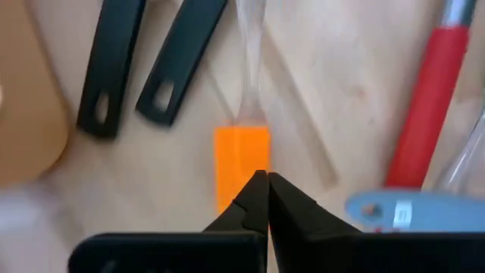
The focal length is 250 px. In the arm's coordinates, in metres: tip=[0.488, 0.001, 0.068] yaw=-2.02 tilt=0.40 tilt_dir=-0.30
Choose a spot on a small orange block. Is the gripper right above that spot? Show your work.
Small orange block: pixel (242, 158)
Spot straight below the gripper: (265, 172)
Gap right in the picture ≈ -0.013 m
Gap up in the picture ≈ 0.009 m
Picture right, in the arm's axes = (cos(yaw), sin(yaw)) = (cos(-2.02), sin(-2.02)) = (-0.434, -0.901)
Picture up, in the arm's axes = (-sin(yaw), cos(yaw)) = (0.901, -0.434)
Move = gap right * picture right + gap up * picture up = -0.013 * (-0.434, -0.901) + 0.009 * (0.901, -0.434) = (0.014, 0.008) m
Target = tip + move = (0.488, 0.001) + (0.014, 0.008) = (0.502, 0.009) m
Distance to move = sqrt(0.014^2 + 0.008^2) = 0.016 m
Lined up (within 0.02 m)? 0.016 < 0.02, so yes
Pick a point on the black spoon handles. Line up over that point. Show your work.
Black spoon handles: pixel (114, 68)
Spot straight below the gripper: (265, 172)
Gap right in the picture ≈ -0.091 m
Gap up in the picture ≈ 0.064 m
Picture right, in the arm's axes = (cos(yaw), sin(yaw)) = (cos(-2.02), sin(-2.02)) = (-0.434, -0.901)
Picture up, in the arm's axes = (-sin(yaw), cos(yaw)) = (0.901, -0.434)
Move = gap right * picture right + gap up * picture up = -0.091 * (-0.434, -0.901) + 0.064 * (0.901, -0.434) = (0.097, 0.054) m
Target = tip + move = (0.488, 0.001) + (0.097, 0.054) = (0.585, 0.055) m
Distance to move = sqrt(0.097^2 + 0.054^2) = 0.111 m
Lined up before the move (within 0.02 m)? 0.111 >= 0.02, so no
